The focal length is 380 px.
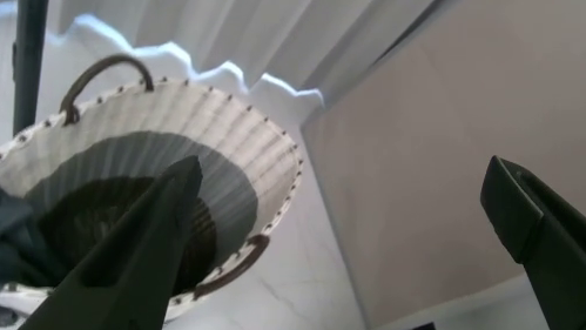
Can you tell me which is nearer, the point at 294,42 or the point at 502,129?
the point at 502,129

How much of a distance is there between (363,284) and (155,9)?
1025 millimetres

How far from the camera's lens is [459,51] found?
105.3cm

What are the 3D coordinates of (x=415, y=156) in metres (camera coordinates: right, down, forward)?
(0.361, -0.025, 1.110)

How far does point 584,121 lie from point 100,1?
4.155 ft

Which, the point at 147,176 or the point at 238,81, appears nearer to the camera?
the point at 147,176

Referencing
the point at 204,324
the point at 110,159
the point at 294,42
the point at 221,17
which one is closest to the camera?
the point at 110,159

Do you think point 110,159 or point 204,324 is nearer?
point 110,159

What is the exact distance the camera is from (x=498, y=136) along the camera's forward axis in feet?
3.07

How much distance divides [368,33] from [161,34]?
27.73 inches

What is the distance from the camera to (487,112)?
0.97 meters

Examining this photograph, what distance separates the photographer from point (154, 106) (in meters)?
0.67

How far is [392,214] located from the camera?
1.14 meters

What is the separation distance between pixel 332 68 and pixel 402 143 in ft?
1.67

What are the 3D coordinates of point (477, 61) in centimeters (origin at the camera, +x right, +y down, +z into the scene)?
(49.8, -28.0, 100.9)

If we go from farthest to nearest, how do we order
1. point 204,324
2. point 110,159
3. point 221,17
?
1. point 221,17
2. point 204,324
3. point 110,159

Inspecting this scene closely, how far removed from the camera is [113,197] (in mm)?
827

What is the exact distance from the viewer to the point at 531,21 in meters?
0.92

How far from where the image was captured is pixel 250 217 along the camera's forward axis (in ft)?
2.62

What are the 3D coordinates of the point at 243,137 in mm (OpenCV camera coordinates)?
(-97, -54, 769)

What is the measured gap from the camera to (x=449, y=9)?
1.09 m

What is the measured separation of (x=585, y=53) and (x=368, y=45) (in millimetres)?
721

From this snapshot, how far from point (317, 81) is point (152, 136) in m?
0.94
